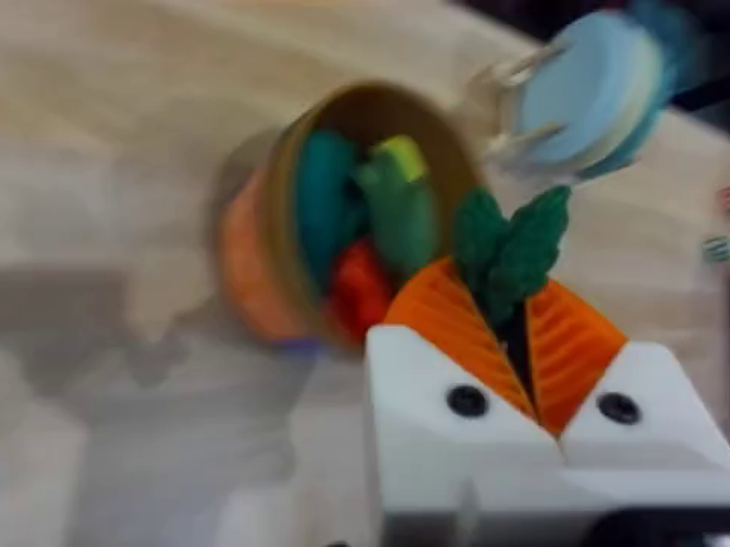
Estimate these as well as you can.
> Is the gap between the camera and the spot at <327, 363> smaller than 24cm? Return JSON.
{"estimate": false}
> Which is at a greater distance from the camera, the bucket at <318, 213> or the spot at <587, 218>? Return JSON.
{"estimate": "spot at <587, 218>"}
> What's the z-distance of the spot at <257, 72> from the camera (centimetres)? Round it. Return JSON.
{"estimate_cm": 37}
> Estimate the distance between the camera and the spot at <700, 201>. In centimetres, please. Round it. Return JSON.
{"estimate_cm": 75}
> How distant is the bucket at <318, 213> from the spot at <612, 297> (centimetres)? Round it. Return JSON.
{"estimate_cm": 41}
